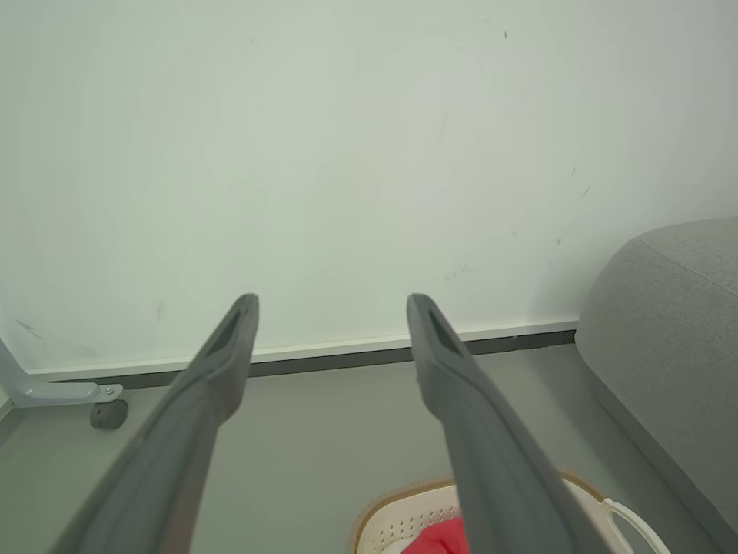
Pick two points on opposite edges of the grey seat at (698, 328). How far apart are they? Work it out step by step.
Actual span ≈ 40.4 cm
Edge pixels: (698, 221), (698, 518)
Span in pixels = 518 − 221 = 297 px
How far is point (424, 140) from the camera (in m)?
0.58
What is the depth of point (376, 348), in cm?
77.0
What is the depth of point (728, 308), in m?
0.41
